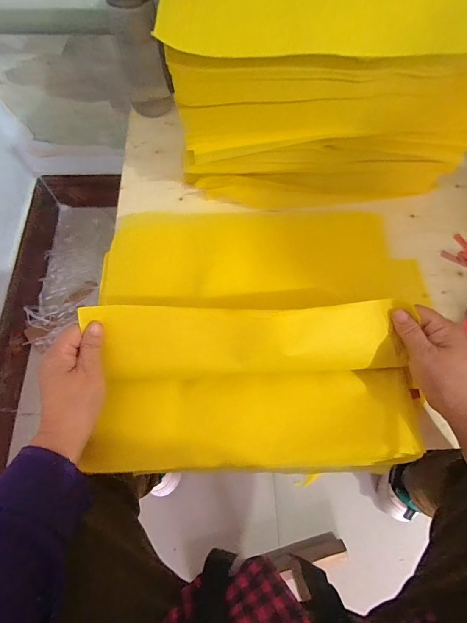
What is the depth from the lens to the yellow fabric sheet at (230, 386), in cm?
32.2
